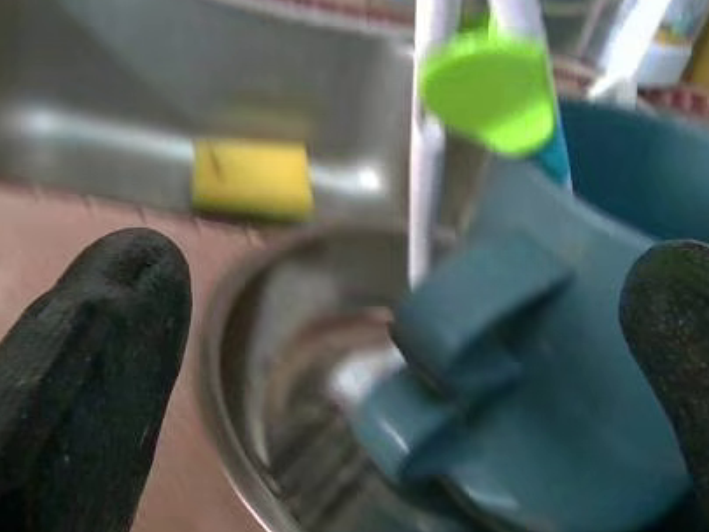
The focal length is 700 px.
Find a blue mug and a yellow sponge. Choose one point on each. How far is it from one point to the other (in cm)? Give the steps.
Blue mug: at (522, 405), depth ≈ 15.5 cm
Yellow sponge: at (242, 177), depth ≈ 56.1 cm
Gap in the image plane ≈ 15.0 cm
Depth gap = 56.1 − 15.5 = 40.6 cm
Distance = √(gap in the image plane² + depth gap²) = √(15.0² + 40.6²) = 43.3 cm
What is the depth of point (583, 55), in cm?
56.7
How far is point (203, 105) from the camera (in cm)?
58.2
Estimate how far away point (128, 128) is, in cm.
58.0
